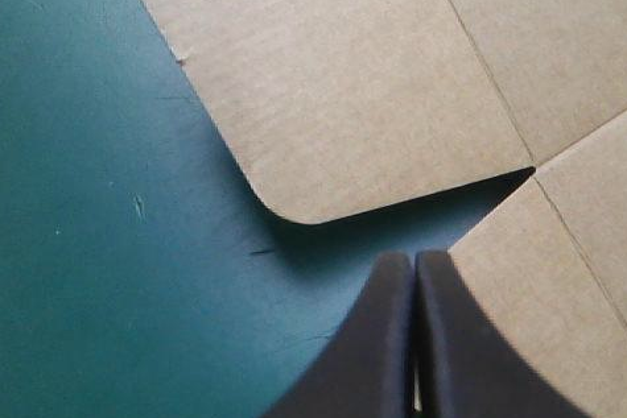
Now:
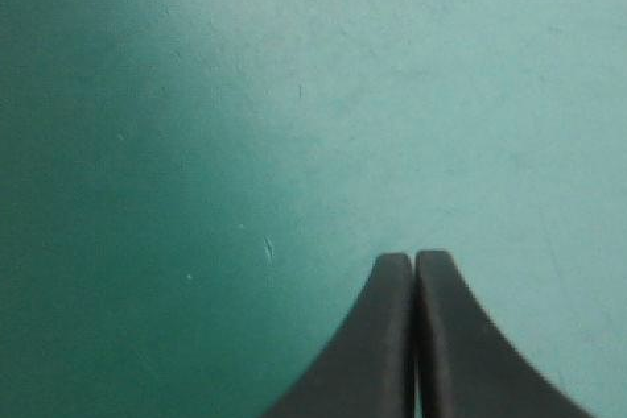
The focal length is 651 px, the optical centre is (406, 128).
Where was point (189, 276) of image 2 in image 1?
[57, 232]
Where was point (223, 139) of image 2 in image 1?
[92, 98]
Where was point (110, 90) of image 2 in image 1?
out of view
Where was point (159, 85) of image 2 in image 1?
[22, 42]
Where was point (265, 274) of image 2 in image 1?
[136, 229]
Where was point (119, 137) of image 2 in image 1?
out of view
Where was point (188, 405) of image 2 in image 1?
[57, 353]
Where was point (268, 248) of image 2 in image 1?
[139, 204]
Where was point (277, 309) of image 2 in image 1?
[148, 261]
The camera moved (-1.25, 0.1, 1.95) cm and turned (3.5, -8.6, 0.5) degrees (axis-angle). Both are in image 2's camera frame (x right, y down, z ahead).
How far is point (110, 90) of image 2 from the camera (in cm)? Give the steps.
Same point in image 1: out of view, so can't triangulate
Depth by eye ≈ 27.6 cm
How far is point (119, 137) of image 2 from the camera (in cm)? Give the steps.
Same point in image 1: out of view, so can't triangulate
Depth by eye ≈ 26.5 cm
